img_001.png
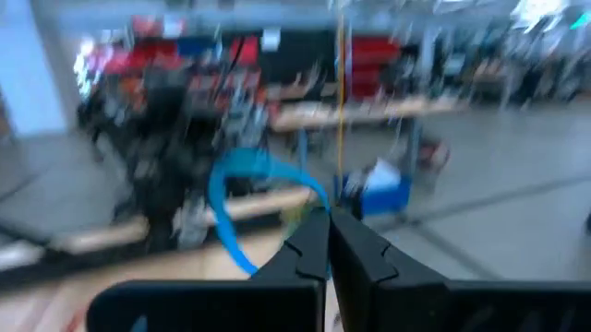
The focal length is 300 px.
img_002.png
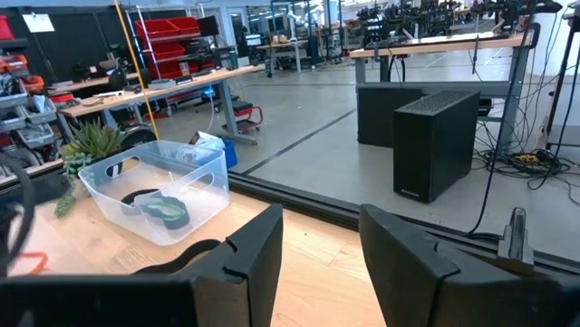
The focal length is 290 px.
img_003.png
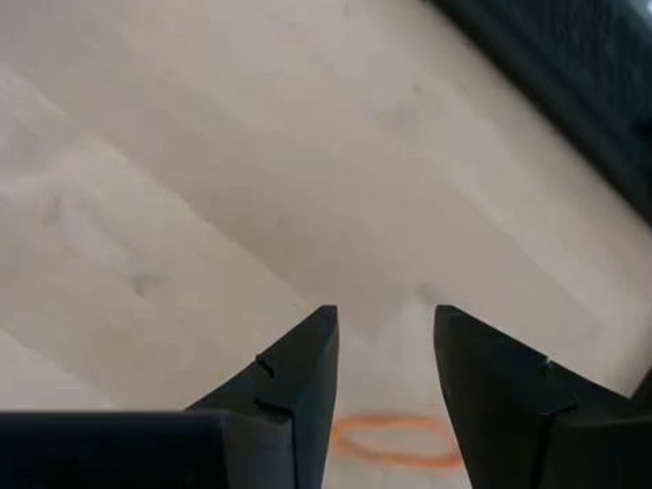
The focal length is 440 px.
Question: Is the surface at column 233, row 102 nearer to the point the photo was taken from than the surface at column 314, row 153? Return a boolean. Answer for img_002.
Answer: false

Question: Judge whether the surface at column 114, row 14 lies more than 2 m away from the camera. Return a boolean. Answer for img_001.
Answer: true

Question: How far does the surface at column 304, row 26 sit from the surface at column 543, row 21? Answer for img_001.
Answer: 4.12 m

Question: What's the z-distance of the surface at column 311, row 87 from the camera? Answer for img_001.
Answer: 3.91 m

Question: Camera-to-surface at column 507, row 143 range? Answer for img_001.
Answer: 3.83 m

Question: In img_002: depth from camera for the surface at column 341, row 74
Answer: 5.29 m

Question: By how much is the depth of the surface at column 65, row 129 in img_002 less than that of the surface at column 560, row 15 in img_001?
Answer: 3.06 m

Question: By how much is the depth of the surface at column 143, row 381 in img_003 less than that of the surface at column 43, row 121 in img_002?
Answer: 1.61 m

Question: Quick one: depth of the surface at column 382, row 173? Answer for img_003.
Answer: 0.22 m

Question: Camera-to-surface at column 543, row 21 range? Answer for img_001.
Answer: 5.01 m

